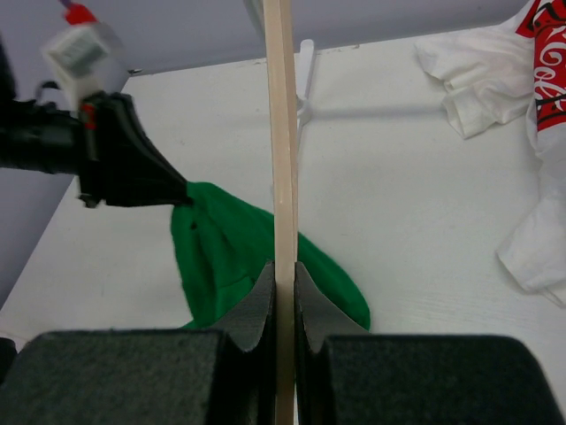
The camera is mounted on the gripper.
Input: Can you see whether point 439,28 or point 439,297 is farther from the camera?
(a) point 439,28
(b) point 439,297
Output: (a)
Input: Quick one: point 522,143 or point 126,312, which is farther out from the camera?
(a) point 522,143
(b) point 126,312
Output: (b)
Input: What distance is point 304,315 from the camera at?
(a) 5 cm
(b) 2 cm
(c) 1 cm
(d) 9 cm
Output: (d)
Input: What distance separates point 232,79 from the camera?
(a) 81 cm
(b) 145 cm
(c) 260 cm
Output: (a)
